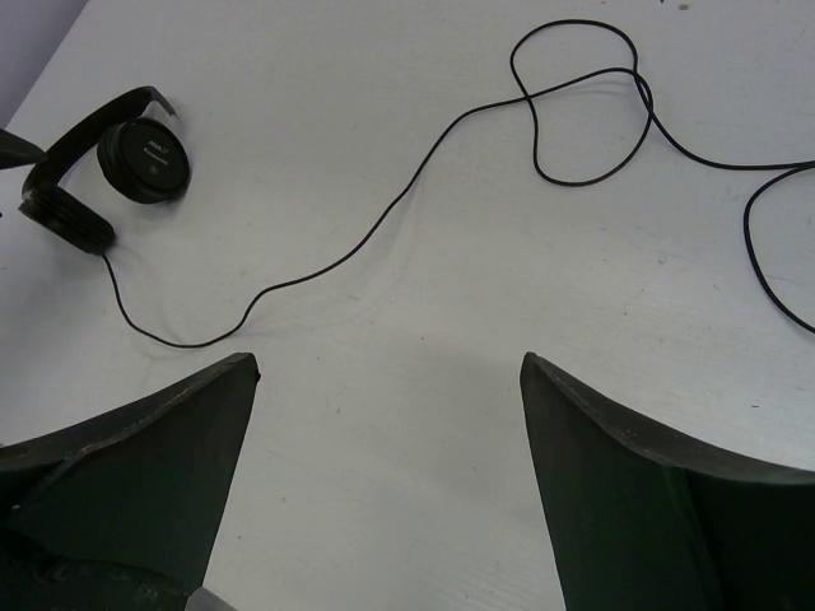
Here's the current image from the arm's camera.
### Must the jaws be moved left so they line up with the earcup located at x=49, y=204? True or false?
True

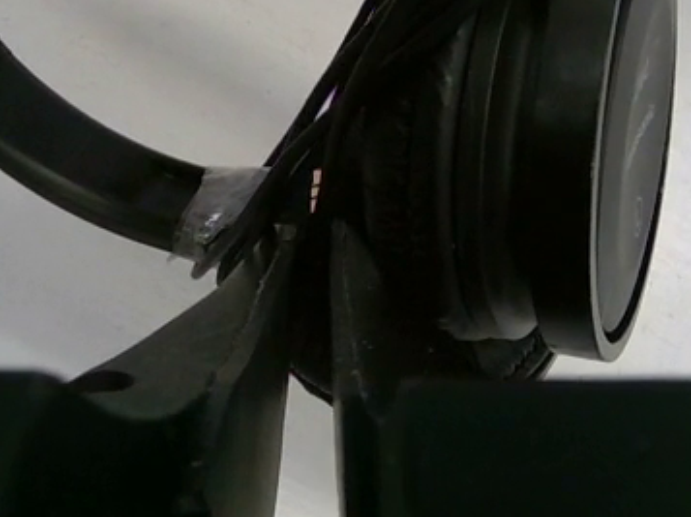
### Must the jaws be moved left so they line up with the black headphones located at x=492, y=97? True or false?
False

